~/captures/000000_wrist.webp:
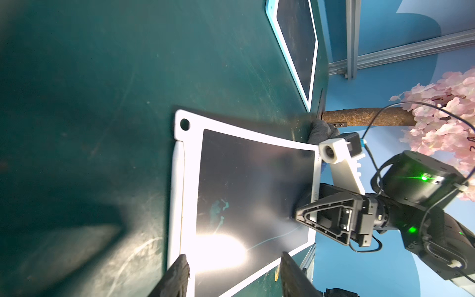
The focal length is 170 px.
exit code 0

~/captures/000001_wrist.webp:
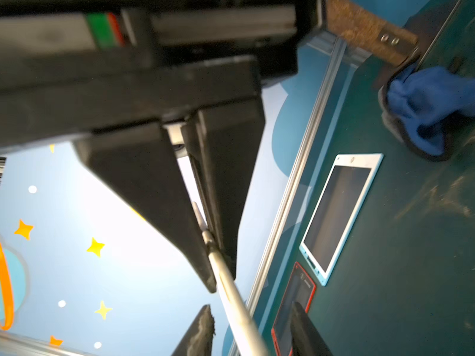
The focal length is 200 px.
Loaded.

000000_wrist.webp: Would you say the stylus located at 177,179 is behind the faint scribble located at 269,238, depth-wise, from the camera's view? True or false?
false
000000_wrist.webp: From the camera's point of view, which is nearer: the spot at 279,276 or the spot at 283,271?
the spot at 283,271
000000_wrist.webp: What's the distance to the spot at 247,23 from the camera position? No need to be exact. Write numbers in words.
eighteen centimetres
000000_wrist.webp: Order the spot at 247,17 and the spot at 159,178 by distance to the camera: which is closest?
the spot at 159,178
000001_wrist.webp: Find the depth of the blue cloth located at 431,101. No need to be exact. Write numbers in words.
twenty-five centimetres
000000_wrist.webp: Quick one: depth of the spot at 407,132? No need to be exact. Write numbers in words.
forty-eight centimetres
